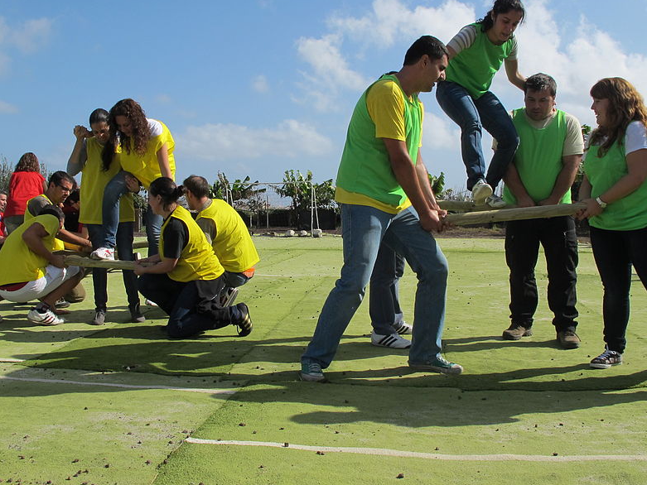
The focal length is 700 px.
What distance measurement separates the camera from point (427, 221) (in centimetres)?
400

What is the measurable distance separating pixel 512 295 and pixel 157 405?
9.58ft

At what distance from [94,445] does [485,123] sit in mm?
3364

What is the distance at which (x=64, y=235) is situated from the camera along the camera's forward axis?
6258 millimetres

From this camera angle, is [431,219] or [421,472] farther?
[431,219]

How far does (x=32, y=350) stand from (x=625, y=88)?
4.30m

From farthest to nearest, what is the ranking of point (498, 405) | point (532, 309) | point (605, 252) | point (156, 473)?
point (532, 309) > point (605, 252) > point (498, 405) > point (156, 473)

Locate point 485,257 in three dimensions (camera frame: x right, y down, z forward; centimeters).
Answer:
(294, 28, 1274)

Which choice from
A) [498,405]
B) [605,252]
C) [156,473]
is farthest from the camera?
[605,252]

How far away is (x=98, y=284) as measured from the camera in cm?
610

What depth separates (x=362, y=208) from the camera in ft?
12.9

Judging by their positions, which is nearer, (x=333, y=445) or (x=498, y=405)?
(x=333, y=445)

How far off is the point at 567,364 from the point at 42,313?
4248mm

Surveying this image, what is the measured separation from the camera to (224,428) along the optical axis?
318cm

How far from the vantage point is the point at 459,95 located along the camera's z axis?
4.88 metres

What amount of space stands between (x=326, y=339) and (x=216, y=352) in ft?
3.77

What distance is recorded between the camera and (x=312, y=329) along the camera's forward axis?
5.59m

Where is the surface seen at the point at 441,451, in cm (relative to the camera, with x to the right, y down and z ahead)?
(49, 87, 292)

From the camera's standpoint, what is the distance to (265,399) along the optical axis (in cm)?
366

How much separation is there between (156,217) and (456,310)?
9.53ft

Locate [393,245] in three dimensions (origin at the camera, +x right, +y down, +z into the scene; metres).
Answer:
(0.43, 0.02, 4.22)

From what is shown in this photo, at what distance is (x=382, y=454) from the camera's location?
113 inches

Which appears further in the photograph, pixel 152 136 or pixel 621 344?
pixel 152 136
